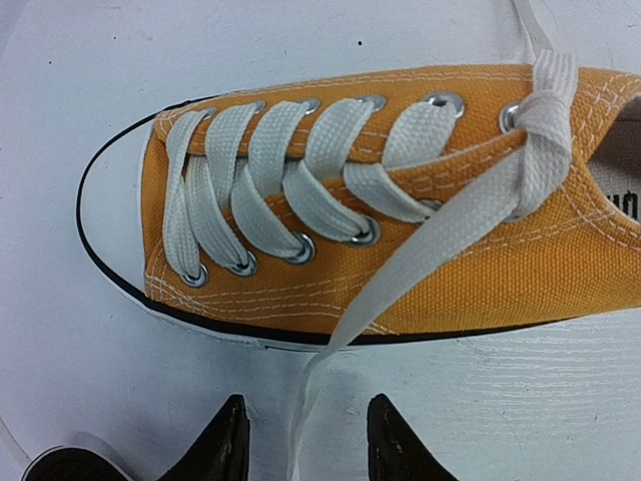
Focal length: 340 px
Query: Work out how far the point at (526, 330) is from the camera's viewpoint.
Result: Approximately 103mm.
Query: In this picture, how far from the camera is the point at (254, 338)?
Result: Approximately 101mm.
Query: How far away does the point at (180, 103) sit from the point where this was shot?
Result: Approximately 152mm.
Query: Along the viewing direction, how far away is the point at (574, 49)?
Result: Approximately 105mm.
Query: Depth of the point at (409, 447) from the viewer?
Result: Approximately 64mm.
